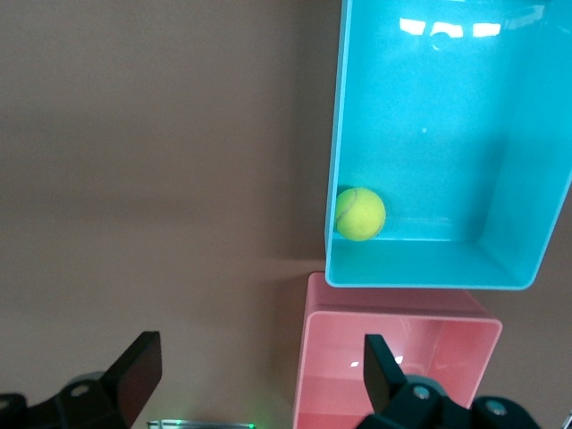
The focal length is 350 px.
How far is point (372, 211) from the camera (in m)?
0.40
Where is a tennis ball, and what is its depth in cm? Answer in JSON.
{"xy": [360, 210], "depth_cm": 40.3}
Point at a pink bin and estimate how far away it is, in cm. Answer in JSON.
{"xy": [438, 331], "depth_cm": 54.1}
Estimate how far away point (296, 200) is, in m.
0.45
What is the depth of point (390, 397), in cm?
11.3
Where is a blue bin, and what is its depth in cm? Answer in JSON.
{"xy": [453, 112], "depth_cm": 40.8}
